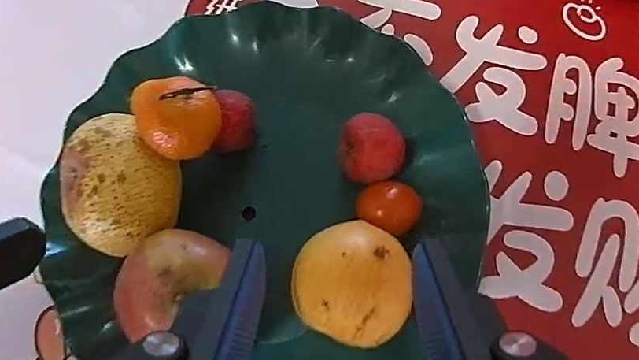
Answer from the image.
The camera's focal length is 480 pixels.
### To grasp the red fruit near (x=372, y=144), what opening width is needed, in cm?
Just about 3.3 centimeters.

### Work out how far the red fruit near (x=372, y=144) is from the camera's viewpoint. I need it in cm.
Somewhere near 23.0 centimeters.

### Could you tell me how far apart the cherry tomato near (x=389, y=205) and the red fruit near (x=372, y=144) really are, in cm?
About 3.0 centimeters apart.

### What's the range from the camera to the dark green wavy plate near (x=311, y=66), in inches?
Somewhere near 10.7 inches.

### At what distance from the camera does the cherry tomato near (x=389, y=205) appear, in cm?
About 22.3 centimeters from the camera.

